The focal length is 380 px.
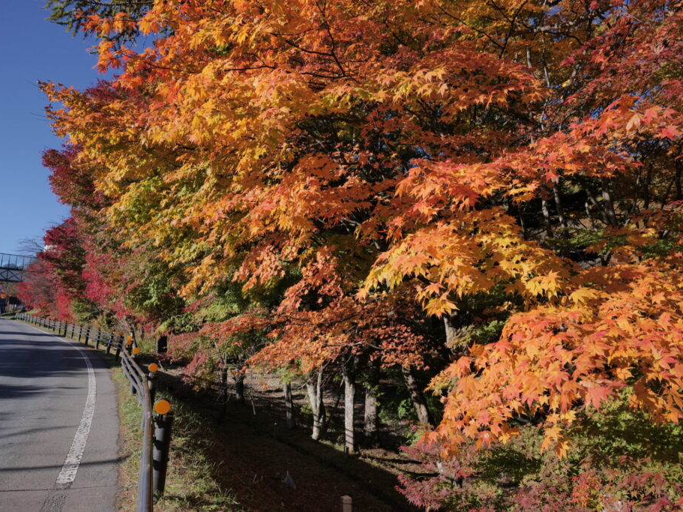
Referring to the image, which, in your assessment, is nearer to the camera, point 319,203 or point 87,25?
point 319,203

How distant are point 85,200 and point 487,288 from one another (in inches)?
863

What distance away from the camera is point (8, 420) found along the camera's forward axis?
6.52 meters

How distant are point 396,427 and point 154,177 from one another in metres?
13.3

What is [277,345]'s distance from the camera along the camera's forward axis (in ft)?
29.5

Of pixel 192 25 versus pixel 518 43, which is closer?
pixel 192 25

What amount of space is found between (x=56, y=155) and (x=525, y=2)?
878 inches

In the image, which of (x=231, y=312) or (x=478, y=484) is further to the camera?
(x=231, y=312)

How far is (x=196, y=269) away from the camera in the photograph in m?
9.14

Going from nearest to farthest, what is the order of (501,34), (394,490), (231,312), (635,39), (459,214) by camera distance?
(459,214)
(635,39)
(501,34)
(394,490)
(231,312)

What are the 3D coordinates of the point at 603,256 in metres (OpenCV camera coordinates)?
(5.82, 0.00, 8.32)

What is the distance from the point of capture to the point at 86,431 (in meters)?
6.36

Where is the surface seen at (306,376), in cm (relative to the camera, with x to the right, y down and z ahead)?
(-124, 425, 1326)

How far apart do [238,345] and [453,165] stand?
9.37m

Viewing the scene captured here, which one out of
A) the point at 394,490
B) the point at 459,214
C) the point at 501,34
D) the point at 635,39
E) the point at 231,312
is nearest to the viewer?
the point at 459,214

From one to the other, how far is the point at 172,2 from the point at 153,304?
12.7m

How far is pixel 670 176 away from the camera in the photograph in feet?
31.9

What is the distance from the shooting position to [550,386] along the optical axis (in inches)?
139

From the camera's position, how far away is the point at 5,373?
10345mm

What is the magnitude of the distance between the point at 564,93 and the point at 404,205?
5.71 meters

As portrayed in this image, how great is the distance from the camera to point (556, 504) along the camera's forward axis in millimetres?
6157

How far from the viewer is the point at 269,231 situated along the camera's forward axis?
8.67 metres

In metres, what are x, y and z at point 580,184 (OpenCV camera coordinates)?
(6.39, -1.90, 10.02)
